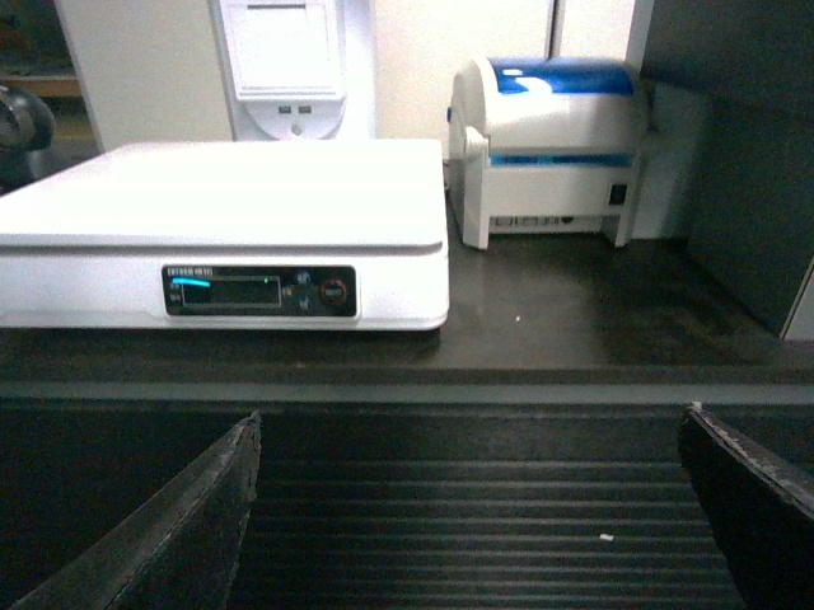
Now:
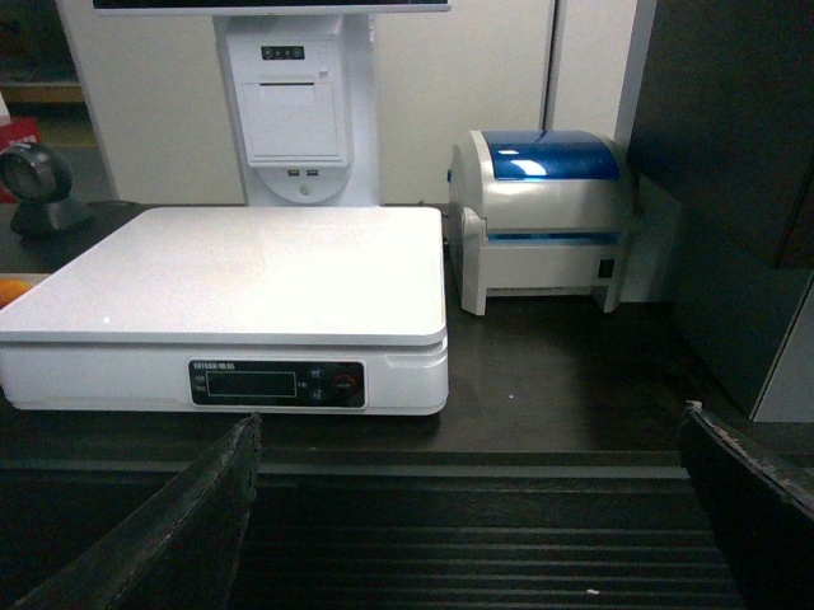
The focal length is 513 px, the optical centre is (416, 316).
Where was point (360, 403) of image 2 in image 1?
[352, 312]
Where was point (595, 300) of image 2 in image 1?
[606, 236]
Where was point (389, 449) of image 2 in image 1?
[384, 366]
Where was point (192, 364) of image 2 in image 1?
[165, 269]
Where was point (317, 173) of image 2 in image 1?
[309, 110]
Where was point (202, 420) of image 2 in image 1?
[178, 337]
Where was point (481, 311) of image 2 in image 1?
[484, 244]
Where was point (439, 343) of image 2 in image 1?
[439, 245]
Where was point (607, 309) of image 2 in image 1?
[618, 242]
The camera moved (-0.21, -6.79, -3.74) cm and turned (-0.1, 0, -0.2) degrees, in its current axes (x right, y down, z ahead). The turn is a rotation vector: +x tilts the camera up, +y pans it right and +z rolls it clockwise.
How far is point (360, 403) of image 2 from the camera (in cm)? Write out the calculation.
Match in image 1: (352, 312)
Lens distortion: small
Corrected for the turn = (352, 312) rotated by (0.1, 0, 0.2) degrees = (352, 311)
Disparity in y = 311 − 403 = -92 px
Pixels from centre = 311 − 316 = -5 px
Depth = (focal length × move down − pixels from centre × move ahead) ÷ disparity = (513 × (-6.79) − (-5) × (-3.74)) ÷ (-92) = (-3483.27 − 18.7) ÷ (-92) = -3501.97 ÷ (-92) = 38.1 cm
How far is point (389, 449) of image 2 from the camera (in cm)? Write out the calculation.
Match in image 1: (384, 366)
Lens distortion: small
Corrected for the turn = (384, 366) rotated by (0.1, 0, 0.2) degrees = (384, 365)
Disparity in y = 365 − 449 = -84 px
Pixels from centre = 365 − 316 = 49 px
Depth = (focal length × move down − pixels from centre × move ahead) ÷ disparity = (513 × (-6.79) − 49 × (-3.74)) ÷ (-84) = (-3483.27 − (-183.26)) ÷ (-84) = -3300.01 ÷ (-84) = 39.3 cm
